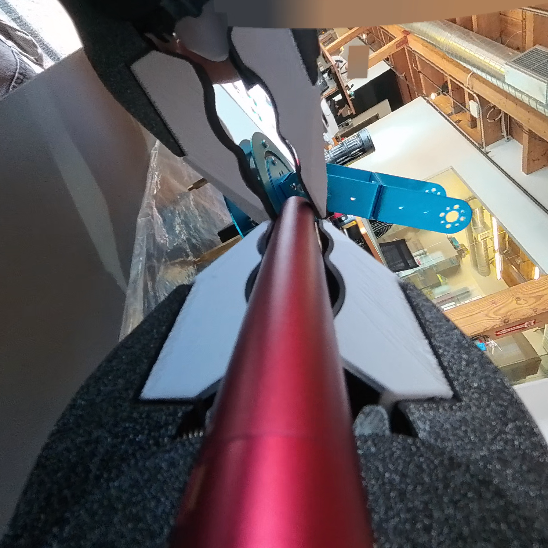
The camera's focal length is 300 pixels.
I'd like the distance from the camera to the red-handled screwdriver near (282, 398). Tell me briefly.
Approximately 5.1 cm.
Could you estimate how far the spot at (335, 148) is from the camera? Tell me briefly.
64.1 cm from the camera.
need distance the spot at (503, 86) to the red-handled screwdriver near (282, 398)
Tell me briefly.
Roughly 470.9 cm in a straight line.
How far back from the lens is the spot at (503, 86)? Answer in a sentence.
It's about 314.2 cm away.
Is the spot at (341, 325) more remote from the camera than the spot at (210, 112)? Reply YES or NO.
NO
Can you tell if the spot at (9, 227) is more than 30 cm away from the camera? Reply YES or NO.
NO
depth from camera for the spot at (111, 399)
Tell me briefly.
6.8 cm or so.
